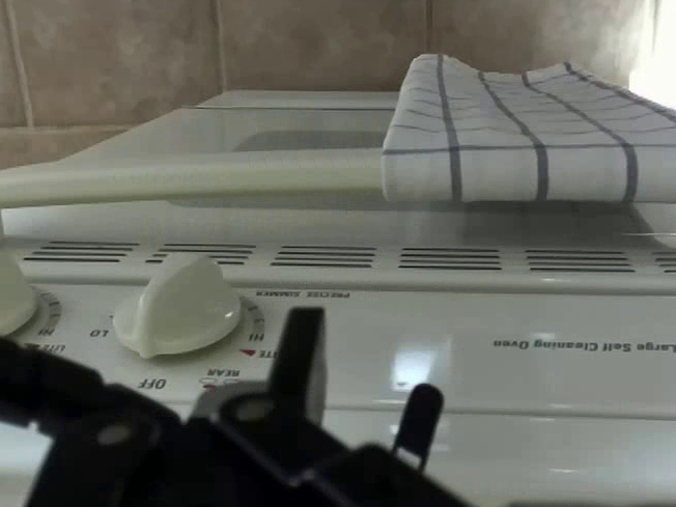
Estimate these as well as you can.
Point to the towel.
557,136
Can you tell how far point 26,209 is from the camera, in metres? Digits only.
0.412
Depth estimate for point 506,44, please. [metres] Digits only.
1.084
